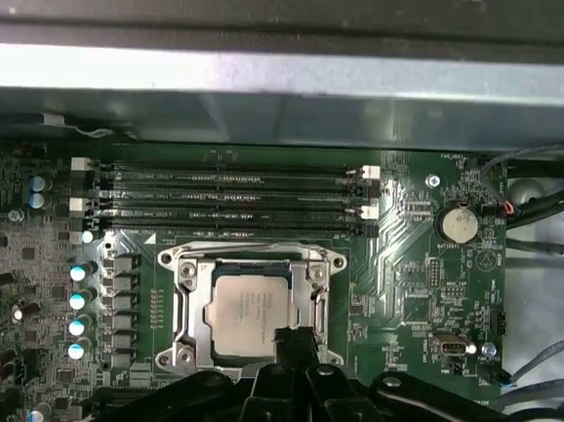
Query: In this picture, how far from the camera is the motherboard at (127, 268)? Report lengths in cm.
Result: Depth: 20.4 cm.
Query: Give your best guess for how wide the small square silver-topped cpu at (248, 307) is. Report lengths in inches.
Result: Looks like 1.7 in.
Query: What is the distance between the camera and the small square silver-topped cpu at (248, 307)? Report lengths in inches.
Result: 8.0 in.
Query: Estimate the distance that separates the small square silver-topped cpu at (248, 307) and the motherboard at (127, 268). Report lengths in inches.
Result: 2.6 in
